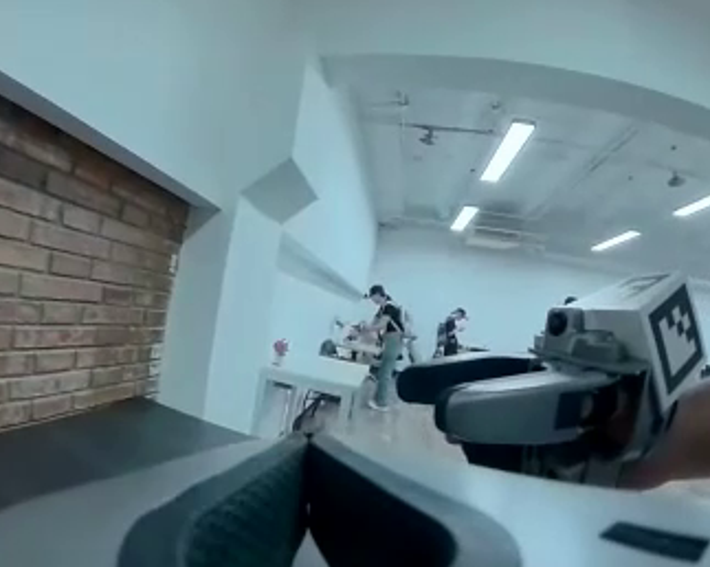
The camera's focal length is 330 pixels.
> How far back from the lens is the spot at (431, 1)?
109.8 cm from the camera.
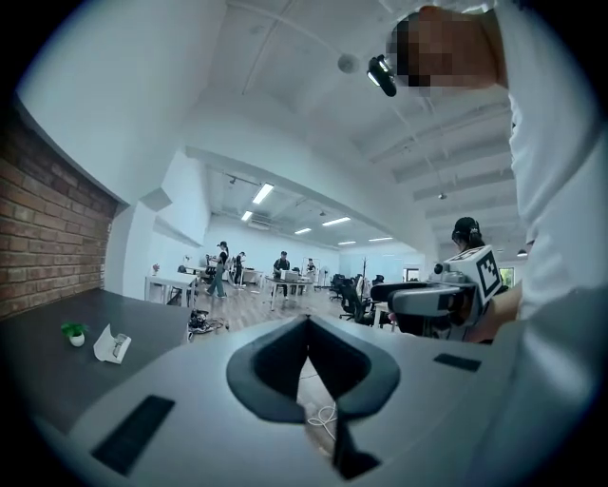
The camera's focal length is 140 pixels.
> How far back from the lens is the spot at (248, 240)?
498.8 cm from the camera.
